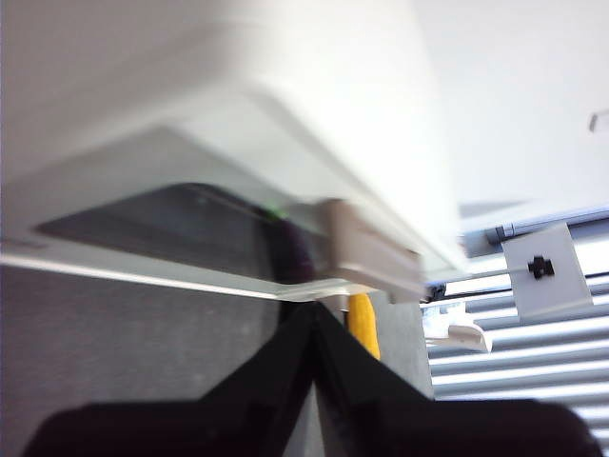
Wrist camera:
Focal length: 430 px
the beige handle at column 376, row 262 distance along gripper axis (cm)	6
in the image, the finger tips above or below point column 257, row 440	above
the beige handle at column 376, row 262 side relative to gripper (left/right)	right
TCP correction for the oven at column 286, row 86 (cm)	1 left; 7 up
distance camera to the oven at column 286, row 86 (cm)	10
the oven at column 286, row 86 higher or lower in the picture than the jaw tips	higher
